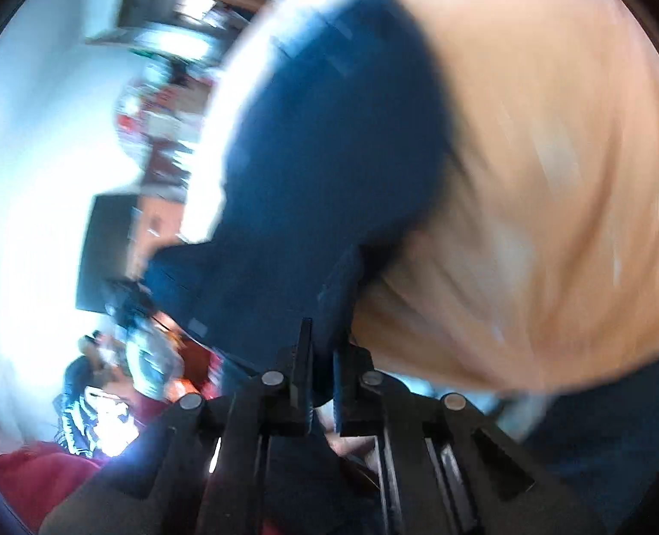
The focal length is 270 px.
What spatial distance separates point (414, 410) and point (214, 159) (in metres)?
0.92

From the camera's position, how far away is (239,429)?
0.197 ft

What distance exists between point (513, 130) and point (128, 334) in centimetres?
53.0

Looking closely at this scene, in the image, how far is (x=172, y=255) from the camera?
14.00 inches

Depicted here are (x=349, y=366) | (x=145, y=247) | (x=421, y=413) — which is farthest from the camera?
(x=145, y=247)

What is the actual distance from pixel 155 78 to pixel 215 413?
2.85 metres

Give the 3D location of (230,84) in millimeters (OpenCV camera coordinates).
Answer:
(-411, -783, 897)

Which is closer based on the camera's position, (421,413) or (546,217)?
(421,413)

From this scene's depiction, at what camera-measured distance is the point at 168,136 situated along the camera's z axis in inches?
64.98

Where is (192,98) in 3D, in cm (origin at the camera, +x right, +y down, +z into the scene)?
(-107.9, -136.2, 163.8)

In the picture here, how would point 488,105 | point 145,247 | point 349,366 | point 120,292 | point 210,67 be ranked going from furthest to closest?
point 210,67
point 145,247
point 120,292
point 488,105
point 349,366

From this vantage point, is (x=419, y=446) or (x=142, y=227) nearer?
(x=419, y=446)

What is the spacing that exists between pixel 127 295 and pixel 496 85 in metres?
0.51

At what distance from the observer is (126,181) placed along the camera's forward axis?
5.301ft

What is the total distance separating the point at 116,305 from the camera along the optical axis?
0.33m

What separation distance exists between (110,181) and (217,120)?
1.43 m

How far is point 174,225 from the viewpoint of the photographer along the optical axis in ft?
4.66

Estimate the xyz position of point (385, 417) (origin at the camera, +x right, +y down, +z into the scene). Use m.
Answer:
(0.016, 0.043, 0.067)

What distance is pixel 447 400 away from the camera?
7.0 centimetres

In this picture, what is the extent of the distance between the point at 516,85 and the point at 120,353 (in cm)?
186.6

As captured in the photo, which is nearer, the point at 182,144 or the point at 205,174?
the point at 205,174

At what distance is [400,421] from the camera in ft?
0.21

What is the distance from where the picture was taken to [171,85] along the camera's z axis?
1645 millimetres
